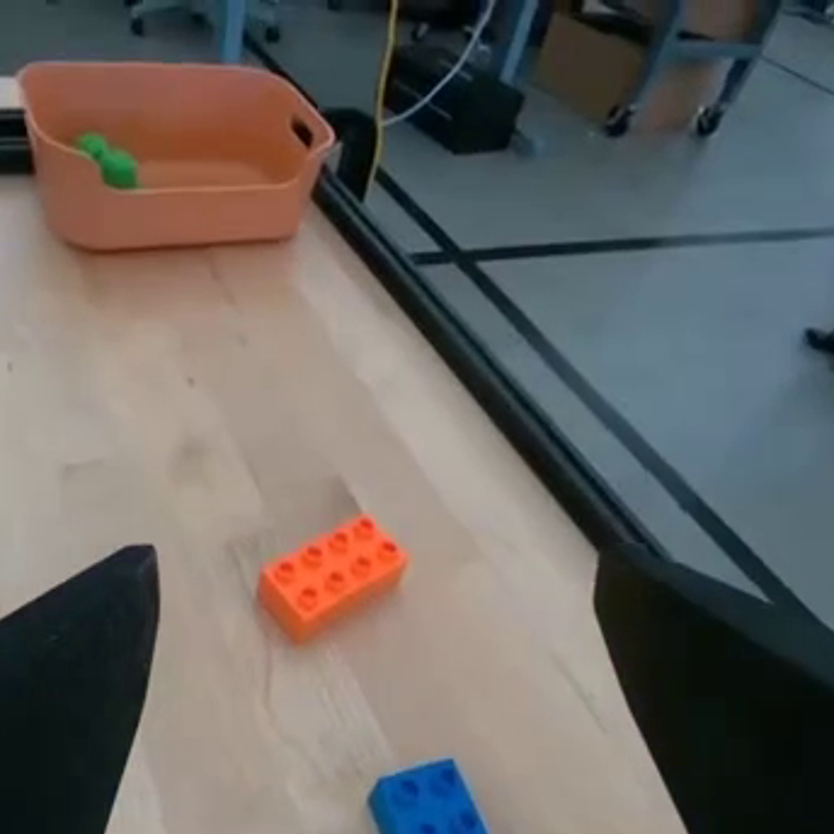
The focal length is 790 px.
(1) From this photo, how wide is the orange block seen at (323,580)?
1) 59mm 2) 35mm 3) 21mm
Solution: 2
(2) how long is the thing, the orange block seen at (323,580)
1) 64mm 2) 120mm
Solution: 1
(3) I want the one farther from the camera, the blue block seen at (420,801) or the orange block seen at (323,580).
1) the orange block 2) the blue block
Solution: 1
